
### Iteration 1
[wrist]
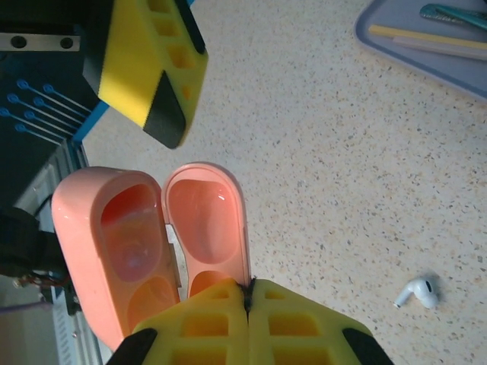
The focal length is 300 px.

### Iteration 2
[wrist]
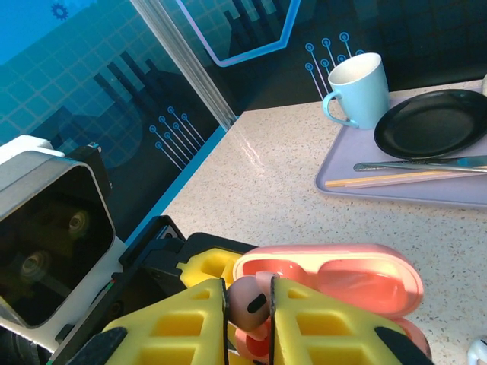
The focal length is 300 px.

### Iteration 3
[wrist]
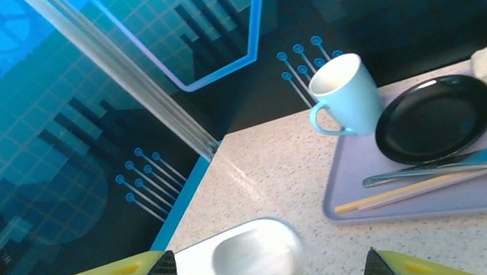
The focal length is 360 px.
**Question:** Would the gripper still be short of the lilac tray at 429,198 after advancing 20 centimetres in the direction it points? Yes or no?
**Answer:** Yes.

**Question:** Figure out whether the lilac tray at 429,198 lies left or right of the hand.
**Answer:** Right.

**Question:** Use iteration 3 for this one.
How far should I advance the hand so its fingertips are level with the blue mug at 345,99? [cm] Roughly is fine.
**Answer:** 39 centimetres.

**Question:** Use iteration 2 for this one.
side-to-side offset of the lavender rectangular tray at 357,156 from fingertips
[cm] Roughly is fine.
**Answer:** 18 centimetres right.

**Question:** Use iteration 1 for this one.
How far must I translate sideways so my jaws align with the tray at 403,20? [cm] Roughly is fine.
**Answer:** 17 centimetres right.

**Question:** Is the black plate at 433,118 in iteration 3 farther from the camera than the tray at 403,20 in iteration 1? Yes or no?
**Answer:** Yes.

